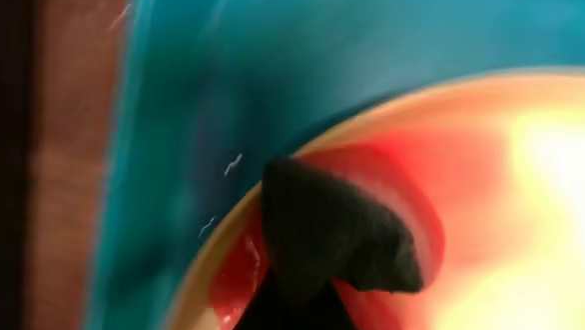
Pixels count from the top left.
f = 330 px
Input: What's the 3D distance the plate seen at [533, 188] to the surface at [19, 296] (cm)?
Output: It's about 16.5 cm.
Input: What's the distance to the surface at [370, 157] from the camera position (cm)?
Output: It's 9.4 cm away.
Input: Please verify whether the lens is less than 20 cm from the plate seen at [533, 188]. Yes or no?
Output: yes
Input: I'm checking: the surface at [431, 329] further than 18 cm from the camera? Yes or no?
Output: no
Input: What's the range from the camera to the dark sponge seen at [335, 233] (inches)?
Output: The depth is 3.2 in.
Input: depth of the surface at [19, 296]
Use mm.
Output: Roughly 107 mm.
